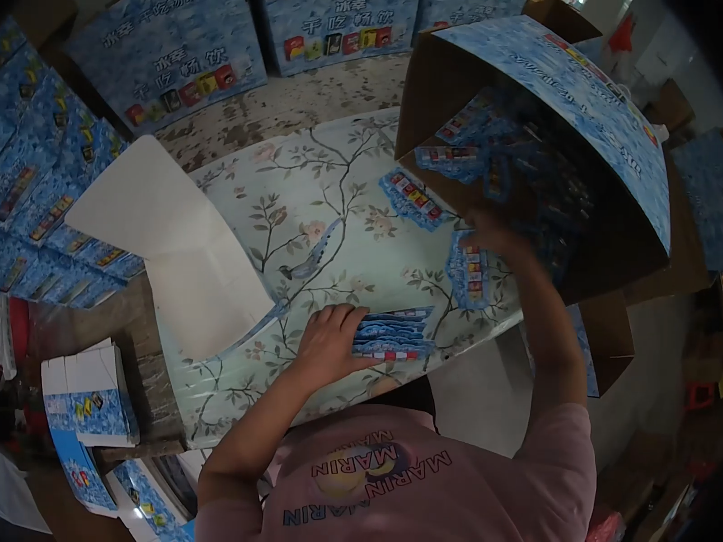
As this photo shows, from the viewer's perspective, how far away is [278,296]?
1.551ft

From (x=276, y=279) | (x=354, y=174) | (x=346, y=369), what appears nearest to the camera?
(x=346, y=369)

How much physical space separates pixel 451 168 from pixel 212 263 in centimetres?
50.7

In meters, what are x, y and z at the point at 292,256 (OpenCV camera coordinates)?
(-0.125, -0.026, 0.495)

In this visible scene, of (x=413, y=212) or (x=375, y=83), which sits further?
(x=375, y=83)

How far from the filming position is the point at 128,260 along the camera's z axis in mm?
396

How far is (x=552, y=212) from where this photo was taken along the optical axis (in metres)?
0.511

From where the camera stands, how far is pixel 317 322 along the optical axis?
15.49 inches

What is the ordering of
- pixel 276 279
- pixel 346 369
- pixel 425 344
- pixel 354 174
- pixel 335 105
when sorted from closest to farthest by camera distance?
pixel 346 369
pixel 425 344
pixel 276 279
pixel 354 174
pixel 335 105

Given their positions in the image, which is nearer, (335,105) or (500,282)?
(500,282)

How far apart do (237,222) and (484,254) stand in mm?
483

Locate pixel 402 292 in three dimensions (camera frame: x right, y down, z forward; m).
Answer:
(0.072, 0.038, 0.485)

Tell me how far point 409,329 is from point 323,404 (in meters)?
0.186

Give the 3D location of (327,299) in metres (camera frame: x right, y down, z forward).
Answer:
(-0.058, 0.050, 0.478)

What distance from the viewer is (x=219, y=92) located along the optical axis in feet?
1.869

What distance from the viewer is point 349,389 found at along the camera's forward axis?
42.7 centimetres

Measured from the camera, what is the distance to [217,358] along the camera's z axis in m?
0.430

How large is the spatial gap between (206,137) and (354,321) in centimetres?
59.7

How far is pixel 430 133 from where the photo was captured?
1.849ft

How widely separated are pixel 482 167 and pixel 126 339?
2.781ft

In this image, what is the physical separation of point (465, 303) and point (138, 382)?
2.199 ft

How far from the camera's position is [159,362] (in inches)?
16.65

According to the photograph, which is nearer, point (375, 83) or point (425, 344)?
point (425, 344)
